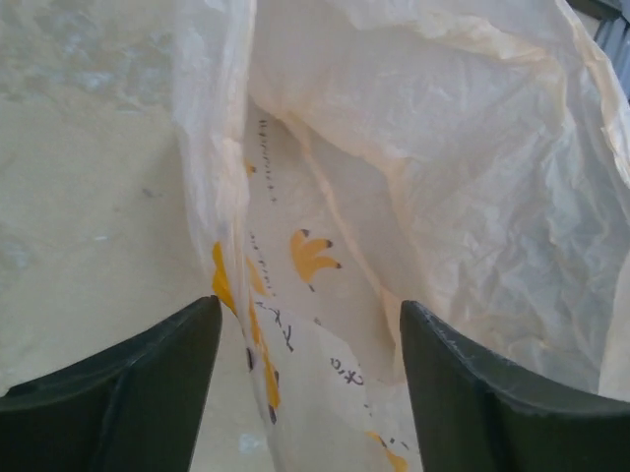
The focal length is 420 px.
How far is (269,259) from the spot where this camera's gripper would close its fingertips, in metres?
0.252

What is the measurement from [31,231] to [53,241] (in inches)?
0.68

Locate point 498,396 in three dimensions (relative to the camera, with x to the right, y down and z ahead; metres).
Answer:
(0.030, 0.026, 0.067)

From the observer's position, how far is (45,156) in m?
0.349

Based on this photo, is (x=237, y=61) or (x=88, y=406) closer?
(x=88, y=406)

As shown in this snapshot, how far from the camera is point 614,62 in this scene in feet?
2.057

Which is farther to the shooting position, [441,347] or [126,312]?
[126,312]

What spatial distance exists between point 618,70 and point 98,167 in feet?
2.389

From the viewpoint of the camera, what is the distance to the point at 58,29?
36.8 centimetres

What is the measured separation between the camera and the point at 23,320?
325mm

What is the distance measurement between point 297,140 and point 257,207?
0.265ft

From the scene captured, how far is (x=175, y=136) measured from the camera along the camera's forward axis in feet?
1.271

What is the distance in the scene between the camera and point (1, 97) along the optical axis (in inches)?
13.58

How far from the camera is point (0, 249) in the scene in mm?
328

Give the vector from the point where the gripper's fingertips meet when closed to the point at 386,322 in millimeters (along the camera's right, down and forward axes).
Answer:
(74, 61, 272)

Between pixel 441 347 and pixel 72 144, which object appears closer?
pixel 441 347

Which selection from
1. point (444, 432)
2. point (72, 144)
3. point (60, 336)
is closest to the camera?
point (444, 432)

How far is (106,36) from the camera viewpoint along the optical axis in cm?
38.1

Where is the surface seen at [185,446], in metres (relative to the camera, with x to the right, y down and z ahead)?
(-0.035, 0.057, 0.113)

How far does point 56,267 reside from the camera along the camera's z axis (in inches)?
13.32

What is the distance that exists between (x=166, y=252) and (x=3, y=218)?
0.397 ft

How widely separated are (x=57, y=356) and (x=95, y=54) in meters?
0.256

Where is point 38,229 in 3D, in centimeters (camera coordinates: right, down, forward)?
(-21.7, -0.5, 33.8)

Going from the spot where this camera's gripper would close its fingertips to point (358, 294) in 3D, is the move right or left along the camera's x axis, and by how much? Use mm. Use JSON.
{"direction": "right", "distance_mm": 46}

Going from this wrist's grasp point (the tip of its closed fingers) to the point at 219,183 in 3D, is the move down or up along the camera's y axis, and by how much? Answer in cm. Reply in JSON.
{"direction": "up", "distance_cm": 4.2}

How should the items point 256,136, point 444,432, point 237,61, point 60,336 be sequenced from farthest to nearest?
point 256,136 > point 60,336 > point 237,61 > point 444,432

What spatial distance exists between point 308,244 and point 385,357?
135 millimetres
